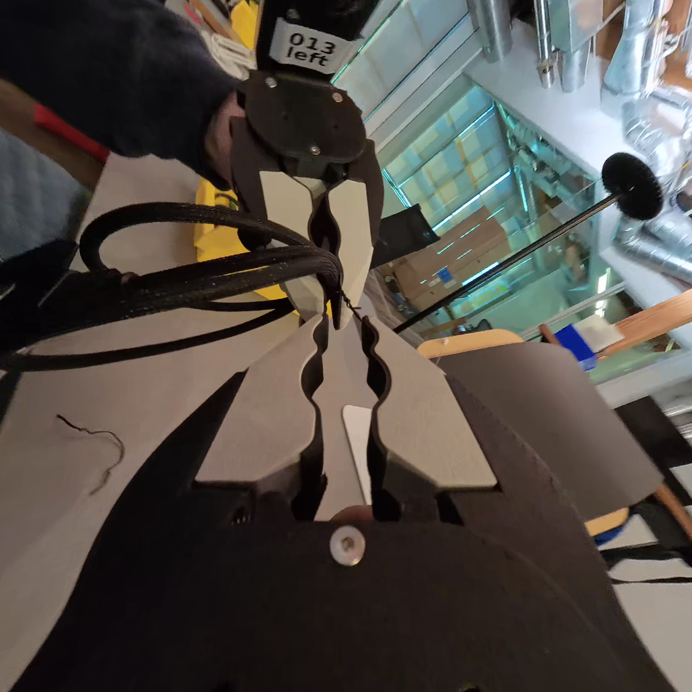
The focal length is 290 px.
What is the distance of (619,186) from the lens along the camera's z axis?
1611 mm

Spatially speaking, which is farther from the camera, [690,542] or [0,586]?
[690,542]

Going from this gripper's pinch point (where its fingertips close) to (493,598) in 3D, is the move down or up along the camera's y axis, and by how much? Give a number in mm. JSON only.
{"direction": "down", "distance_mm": 53}

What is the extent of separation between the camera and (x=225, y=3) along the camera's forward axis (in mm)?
1589

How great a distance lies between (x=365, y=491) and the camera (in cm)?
46.9

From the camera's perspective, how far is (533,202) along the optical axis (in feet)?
16.327

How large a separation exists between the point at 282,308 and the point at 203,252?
1.017 ft

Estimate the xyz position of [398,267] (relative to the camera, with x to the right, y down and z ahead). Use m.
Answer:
(0.797, -1.186, 4.413)

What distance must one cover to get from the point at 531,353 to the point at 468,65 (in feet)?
18.023

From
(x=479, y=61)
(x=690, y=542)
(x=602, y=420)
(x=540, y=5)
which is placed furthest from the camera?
(x=479, y=61)

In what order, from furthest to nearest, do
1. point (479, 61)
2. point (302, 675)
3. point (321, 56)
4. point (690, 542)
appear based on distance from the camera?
point (479, 61) → point (690, 542) → point (321, 56) → point (302, 675)

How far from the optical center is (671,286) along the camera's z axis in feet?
10.105

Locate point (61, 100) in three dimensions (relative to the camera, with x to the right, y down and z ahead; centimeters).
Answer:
(-21.1, -18.1, 21.5)

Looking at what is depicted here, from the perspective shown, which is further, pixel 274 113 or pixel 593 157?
pixel 593 157

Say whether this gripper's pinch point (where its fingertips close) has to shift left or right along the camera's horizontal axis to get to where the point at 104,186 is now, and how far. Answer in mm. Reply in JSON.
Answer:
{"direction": "left", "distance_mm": 308}

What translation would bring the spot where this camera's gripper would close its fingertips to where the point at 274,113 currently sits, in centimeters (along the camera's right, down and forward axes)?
(-4.1, -11.5, 1.0)

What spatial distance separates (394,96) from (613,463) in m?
5.599

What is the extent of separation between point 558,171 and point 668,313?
2.914 m

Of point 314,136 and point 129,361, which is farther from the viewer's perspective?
point 129,361

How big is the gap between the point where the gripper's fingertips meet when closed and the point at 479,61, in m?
5.789

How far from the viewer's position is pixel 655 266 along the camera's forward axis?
2.992m

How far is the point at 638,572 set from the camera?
6.878 ft

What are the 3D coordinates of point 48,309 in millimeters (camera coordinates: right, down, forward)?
(-105, -13, 102)

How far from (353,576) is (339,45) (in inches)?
8.63

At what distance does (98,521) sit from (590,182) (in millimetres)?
4912

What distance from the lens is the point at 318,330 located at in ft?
0.391

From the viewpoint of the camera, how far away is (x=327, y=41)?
0.148 meters
